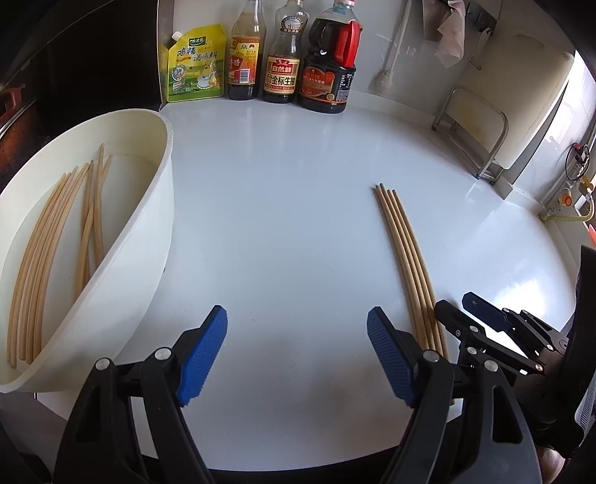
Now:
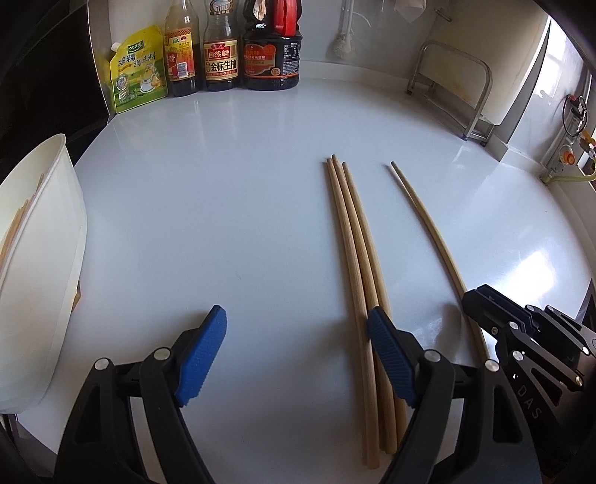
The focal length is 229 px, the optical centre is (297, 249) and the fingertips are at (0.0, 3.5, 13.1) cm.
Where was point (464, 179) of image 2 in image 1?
[472, 212]
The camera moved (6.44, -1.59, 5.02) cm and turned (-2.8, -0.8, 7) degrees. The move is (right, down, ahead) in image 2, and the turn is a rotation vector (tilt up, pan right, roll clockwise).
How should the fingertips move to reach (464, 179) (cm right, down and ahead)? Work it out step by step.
Same point in image 1: (472, 212)
Lens distortion: too large to triangulate
Depth ≈ 22.8 cm
Right of the camera ≈ 21.6 cm
Down from the camera ≈ -9.2 cm
From the fingertips = (right, down, depth) - fingertips = (21.6, -9.2, 22.8) - (0.0, 3.5, 13.1) = (21.6, -12.7, 9.7) cm
Between the fingers? no
